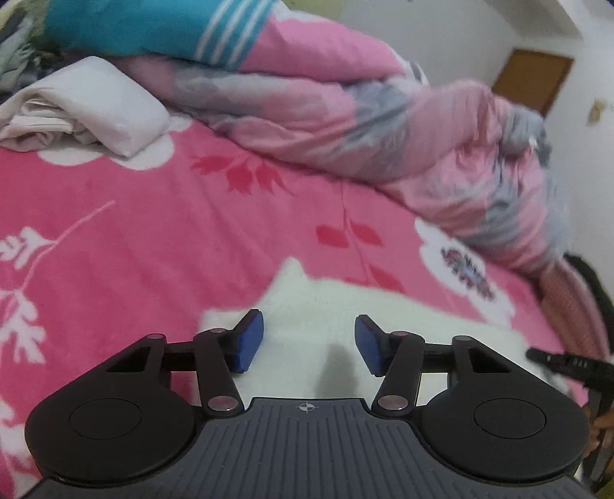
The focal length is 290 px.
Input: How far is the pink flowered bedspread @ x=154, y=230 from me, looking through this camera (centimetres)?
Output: 19.7
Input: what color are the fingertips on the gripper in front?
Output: They're blue.
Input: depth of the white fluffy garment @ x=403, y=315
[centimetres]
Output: 21.1
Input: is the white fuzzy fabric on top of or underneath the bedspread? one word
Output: on
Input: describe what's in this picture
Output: A black gripper with blue fingertips is over a soft white cloth on a patterned bed, with bundled bedding behind it and another gripper at the right edge.
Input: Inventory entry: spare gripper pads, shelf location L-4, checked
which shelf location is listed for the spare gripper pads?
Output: The shelf location is L-4.
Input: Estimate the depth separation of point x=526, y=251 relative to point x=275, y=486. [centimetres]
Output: 52.3
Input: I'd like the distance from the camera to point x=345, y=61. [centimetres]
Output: 42.4
